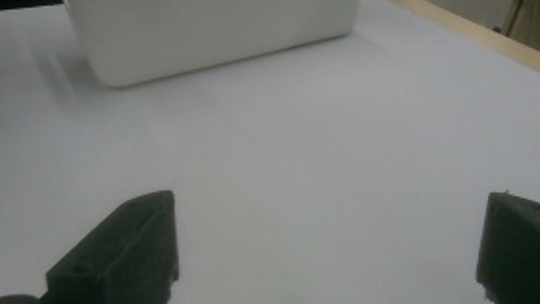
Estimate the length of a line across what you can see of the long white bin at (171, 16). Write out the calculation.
Physical span ≈ 25.4 cm
Edges: (72, 21), (352, 21)
Span in pixels = 352 - 72 = 280 px
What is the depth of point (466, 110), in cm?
33.6
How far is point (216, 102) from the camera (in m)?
0.332
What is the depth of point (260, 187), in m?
0.264
